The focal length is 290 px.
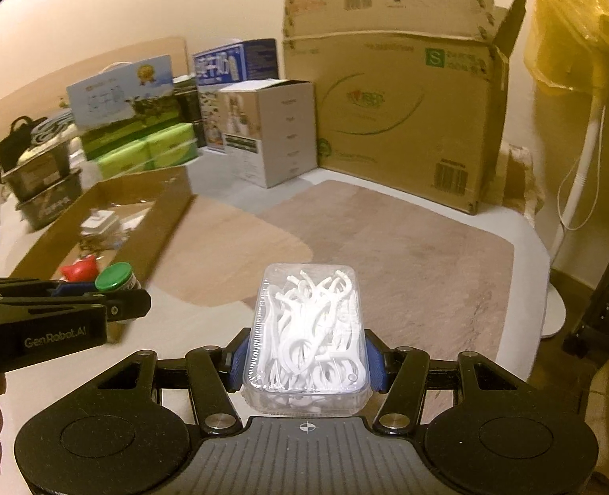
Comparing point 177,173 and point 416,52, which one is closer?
point 416,52

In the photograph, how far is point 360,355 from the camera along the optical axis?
0.372 ft

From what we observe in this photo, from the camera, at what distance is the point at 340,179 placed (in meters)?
0.54

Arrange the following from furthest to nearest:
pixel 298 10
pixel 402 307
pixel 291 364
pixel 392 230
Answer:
1. pixel 298 10
2. pixel 392 230
3. pixel 402 307
4. pixel 291 364

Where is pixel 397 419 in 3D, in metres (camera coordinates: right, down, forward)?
(0.021, 0.038, 0.056)

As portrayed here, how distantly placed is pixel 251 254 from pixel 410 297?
19.9cm

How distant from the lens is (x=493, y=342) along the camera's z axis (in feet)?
0.78

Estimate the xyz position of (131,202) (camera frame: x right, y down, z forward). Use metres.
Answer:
(-0.346, -0.093, 0.521)

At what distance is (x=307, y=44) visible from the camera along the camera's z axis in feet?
1.49

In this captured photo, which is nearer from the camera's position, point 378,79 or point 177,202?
point 378,79

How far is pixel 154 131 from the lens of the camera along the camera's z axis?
0.65 m

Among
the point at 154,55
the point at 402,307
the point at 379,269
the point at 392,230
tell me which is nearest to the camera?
the point at 402,307

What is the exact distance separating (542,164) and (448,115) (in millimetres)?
694

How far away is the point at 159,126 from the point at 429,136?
2.049ft

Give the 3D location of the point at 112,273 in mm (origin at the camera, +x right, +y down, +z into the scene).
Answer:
(-129, 16, 170)

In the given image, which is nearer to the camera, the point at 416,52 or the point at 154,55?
the point at 416,52

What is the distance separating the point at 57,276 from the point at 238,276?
1.045 feet

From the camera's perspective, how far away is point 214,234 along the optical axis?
41.7 cm

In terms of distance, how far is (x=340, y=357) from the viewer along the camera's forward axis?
11.3cm

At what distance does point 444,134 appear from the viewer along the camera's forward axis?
386mm

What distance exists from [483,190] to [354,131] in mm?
247

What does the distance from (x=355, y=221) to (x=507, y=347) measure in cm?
26.4

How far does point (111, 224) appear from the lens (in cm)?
43.7
